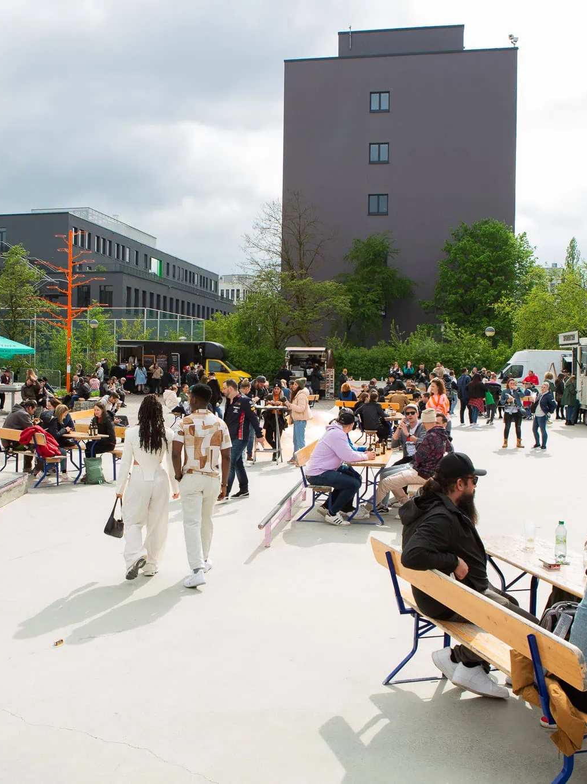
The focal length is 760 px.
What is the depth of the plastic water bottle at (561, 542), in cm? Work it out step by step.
Edges: (560, 520), (560, 564)
Actual size ≈ 28.8 cm
Size in the image = 564 - 520 = 44 px
Distance = focal length · actual size / size in the image = 760 · 28.8 / 44 = 497.5 cm
